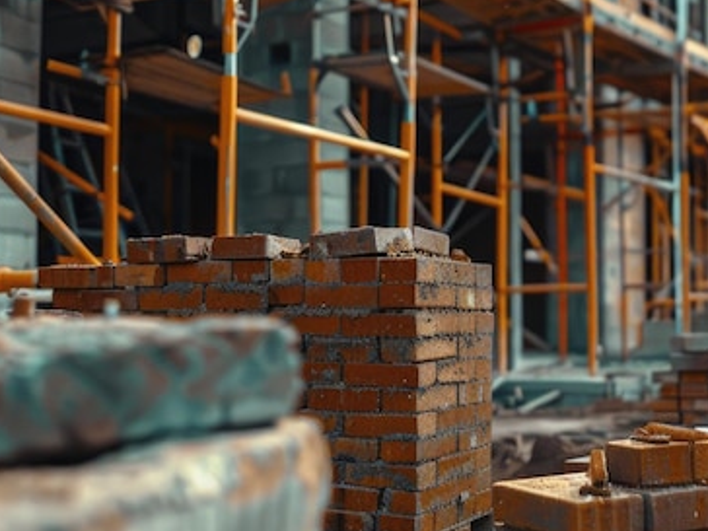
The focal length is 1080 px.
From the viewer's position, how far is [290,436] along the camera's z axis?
6.08ft

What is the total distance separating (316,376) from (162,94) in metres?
4.93

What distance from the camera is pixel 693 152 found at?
49.7ft

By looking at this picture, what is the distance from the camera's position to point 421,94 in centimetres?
1014

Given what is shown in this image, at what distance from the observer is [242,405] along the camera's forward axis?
181 centimetres

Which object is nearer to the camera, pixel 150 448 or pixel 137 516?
pixel 137 516

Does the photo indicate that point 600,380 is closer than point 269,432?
No

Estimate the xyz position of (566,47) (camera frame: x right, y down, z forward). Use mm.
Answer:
(2001, -2045, 10173)

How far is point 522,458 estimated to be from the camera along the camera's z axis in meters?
7.37

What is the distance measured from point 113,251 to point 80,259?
1.79 ft

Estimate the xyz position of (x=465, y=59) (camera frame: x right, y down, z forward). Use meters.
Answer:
(1.22, -2.25, 11.88)

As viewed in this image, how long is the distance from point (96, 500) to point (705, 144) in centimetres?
1460

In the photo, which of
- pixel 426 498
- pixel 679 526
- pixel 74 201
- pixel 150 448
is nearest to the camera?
pixel 150 448

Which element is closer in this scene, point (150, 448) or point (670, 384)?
point (150, 448)

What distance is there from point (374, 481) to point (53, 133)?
5512 millimetres

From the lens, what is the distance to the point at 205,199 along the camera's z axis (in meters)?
14.6

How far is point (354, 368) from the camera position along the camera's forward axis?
4428mm

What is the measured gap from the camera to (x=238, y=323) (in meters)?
1.82

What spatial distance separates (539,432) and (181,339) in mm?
7054

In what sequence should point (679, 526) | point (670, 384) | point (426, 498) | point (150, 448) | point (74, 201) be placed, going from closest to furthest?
point (150, 448) < point (679, 526) < point (426, 498) < point (670, 384) < point (74, 201)

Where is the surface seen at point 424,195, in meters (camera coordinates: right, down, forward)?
(0.93, -0.92, 14.24)

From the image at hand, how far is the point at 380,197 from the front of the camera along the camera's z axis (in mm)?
13358

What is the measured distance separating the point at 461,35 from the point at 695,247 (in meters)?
6.62
